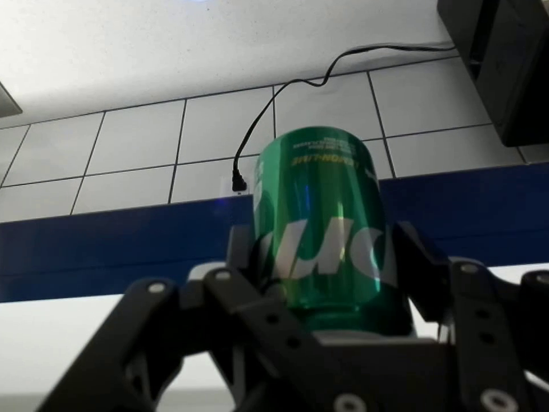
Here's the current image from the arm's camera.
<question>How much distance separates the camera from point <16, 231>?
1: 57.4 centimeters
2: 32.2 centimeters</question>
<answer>2</answer>
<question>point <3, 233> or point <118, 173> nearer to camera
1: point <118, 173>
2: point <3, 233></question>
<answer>2</answer>
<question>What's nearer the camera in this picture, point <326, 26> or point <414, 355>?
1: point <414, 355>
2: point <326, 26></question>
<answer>1</answer>
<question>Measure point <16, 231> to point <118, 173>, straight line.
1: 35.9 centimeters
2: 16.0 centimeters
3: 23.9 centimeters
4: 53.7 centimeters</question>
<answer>4</answer>
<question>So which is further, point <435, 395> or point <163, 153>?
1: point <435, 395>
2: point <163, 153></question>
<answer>2</answer>
